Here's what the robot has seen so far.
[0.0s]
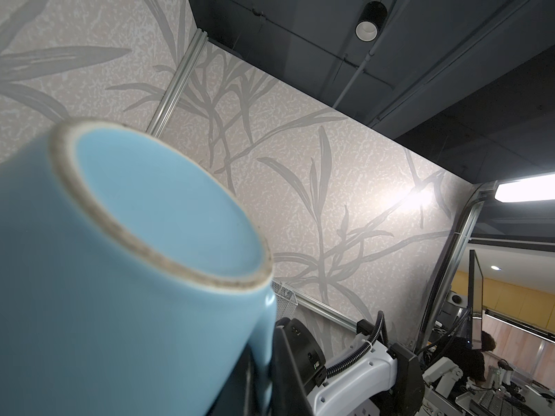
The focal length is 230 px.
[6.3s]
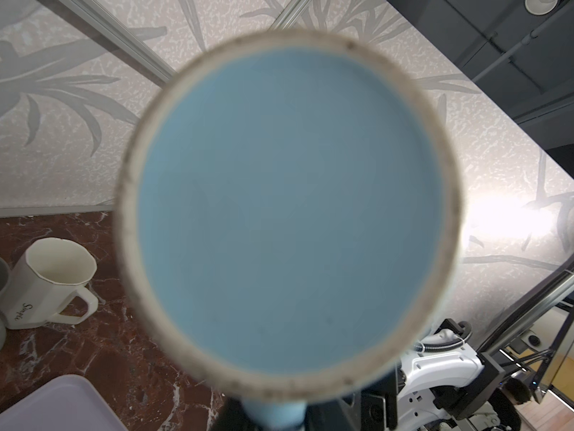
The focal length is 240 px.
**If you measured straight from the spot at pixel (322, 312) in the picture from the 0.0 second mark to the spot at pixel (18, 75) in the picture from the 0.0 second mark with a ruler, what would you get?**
Measured point to point, the spot at pixel (322, 312) in the picture from the 0.0 second mark and the spot at pixel (18, 75) in the picture from the 0.0 second mark are 842 mm apart.

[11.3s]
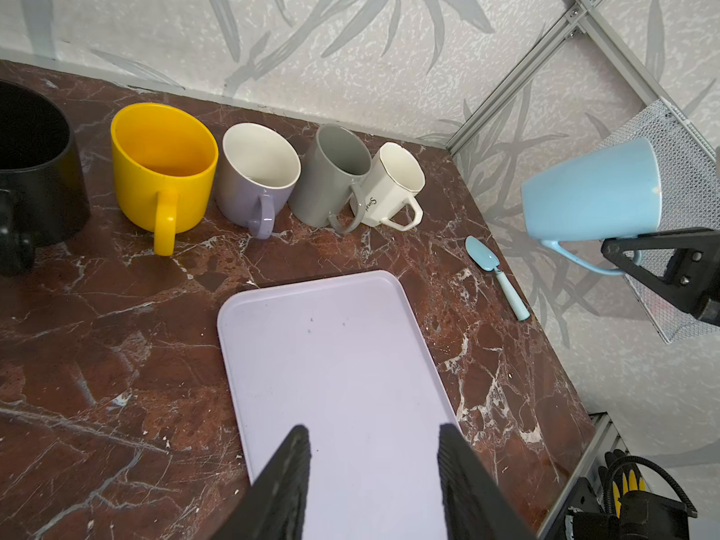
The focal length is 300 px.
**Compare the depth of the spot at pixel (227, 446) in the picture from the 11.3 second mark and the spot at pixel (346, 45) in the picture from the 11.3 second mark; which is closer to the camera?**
Between the spot at pixel (346, 45) in the picture from the 11.3 second mark and the spot at pixel (227, 446) in the picture from the 11.3 second mark, the nearer to the camera turns out to be the spot at pixel (227, 446) in the picture from the 11.3 second mark.

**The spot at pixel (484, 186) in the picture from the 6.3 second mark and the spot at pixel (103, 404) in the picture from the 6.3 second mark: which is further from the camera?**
Checking the spot at pixel (484, 186) in the picture from the 6.3 second mark against the spot at pixel (103, 404) in the picture from the 6.3 second mark, the farther from the camera turns out to be the spot at pixel (484, 186) in the picture from the 6.3 second mark.

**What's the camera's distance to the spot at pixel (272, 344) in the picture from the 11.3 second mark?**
The depth of the spot at pixel (272, 344) in the picture from the 11.3 second mark is 349 mm.

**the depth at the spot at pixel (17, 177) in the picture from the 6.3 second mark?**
The range from the camera to the spot at pixel (17, 177) in the picture from the 6.3 second mark is 455 mm.

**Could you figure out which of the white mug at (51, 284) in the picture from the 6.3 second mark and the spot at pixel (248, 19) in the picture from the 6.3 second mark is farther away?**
Of the white mug at (51, 284) in the picture from the 6.3 second mark and the spot at pixel (248, 19) in the picture from the 6.3 second mark, the camera is farther from the spot at pixel (248, 19) in the picture from the 6.3 second mark.

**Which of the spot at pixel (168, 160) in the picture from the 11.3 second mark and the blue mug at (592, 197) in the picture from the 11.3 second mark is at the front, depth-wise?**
In the depth comparison of the spot at pixel (168, 160) in the picture from the 11.3 second mark and the blue mug at (592, 197) in the picture from the 11.3 second mark, the closer one is the blue mug at (592, 197) in the picture from the 11.3 second mark.

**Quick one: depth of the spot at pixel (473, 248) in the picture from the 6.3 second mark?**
The distance between the lens and the spot at pixel (473, 248) in the picture from the 6.3 second mark is 704 mm.

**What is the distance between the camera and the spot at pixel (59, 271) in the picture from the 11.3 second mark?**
The z-distance from the camera to the spot at pixel (59, 271) in the picture from the 11.3 second mark is 285 mm.

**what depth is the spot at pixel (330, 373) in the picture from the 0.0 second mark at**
The picture puts the spot at pixel (330, 373) in the picture from the 0.0 second mark at a depth of 324 mm.

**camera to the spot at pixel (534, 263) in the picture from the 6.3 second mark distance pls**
Looking through the camera, the spot at pixel (534, 263) in the picture from the 6.3 second mark is about 686 mm away.

